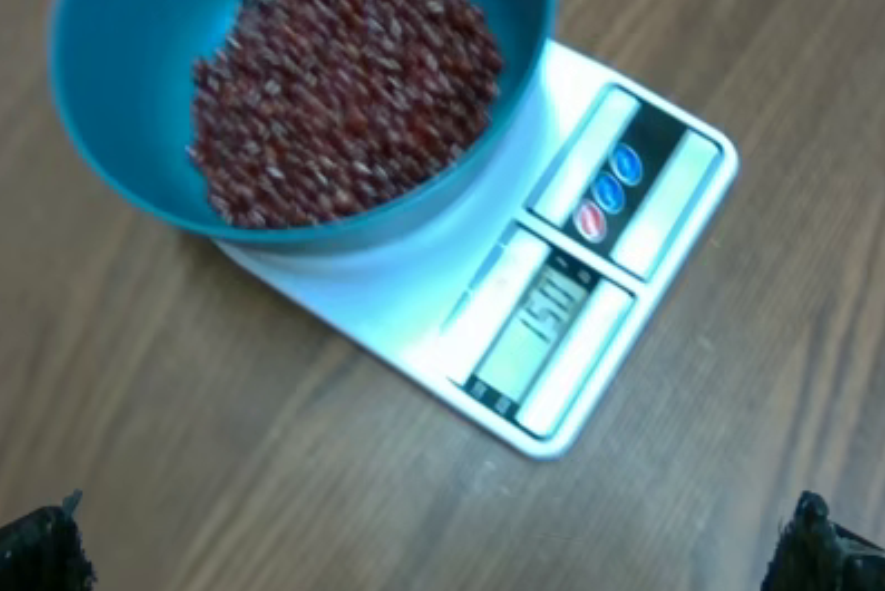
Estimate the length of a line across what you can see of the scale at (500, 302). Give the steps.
Real span ≈ 15.2 cm
Edges: (385, 362), (582, 56)
Span in pixels = √((582 − 385)² + (362 − 56)²) = 364 px
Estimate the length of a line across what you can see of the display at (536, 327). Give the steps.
Real span ≈ 5.1 cm
Edges: (496, 389), (568, 278)
Span in pixels = √((568 − 496)² + (389 − 278)²) = 132 px
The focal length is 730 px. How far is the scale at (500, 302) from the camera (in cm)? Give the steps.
Distance = focal length × real span / span in pixels = 730 × 15.2 / 364 = 30.5 cm
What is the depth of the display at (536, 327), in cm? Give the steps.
Distance = focal length × real span / span in pixels = 730 × 5.1 / 132 = 28.2 cm
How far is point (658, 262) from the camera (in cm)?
28.2
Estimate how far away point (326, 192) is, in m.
0.26
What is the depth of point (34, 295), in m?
0.33
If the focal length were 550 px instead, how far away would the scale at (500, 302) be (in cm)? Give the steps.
Distance = focal length × real span / span in pixels = 550 × 15.2 / 364 = 23.0 cm
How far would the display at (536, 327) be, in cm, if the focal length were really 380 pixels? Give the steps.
Distance = focal length × real span / span in pixels = 380 × 5.1 / 132 = 14.7 cm
